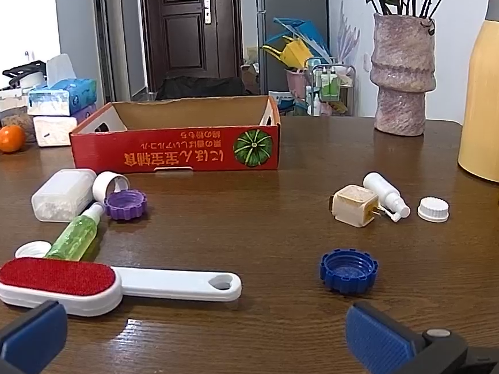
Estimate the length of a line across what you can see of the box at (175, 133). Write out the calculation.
True span ≈ 32.0 cm
Edge pixels: (70, 136), (279, 132)
Span in pixels = √((279 - 70)² + (136 - 132)²) = 209 px
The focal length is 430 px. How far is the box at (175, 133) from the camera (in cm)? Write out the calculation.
Depth = focal length × true span / span in pixels = 430 × 32.0 / 209 = 65.8 cm
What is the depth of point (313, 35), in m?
2.686
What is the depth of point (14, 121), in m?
0.867
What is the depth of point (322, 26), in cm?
303.0
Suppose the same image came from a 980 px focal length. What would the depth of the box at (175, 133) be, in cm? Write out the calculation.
Depth = focal length × true span / span in pixels = 980 × 32.0 / 209 = 150.0 cm
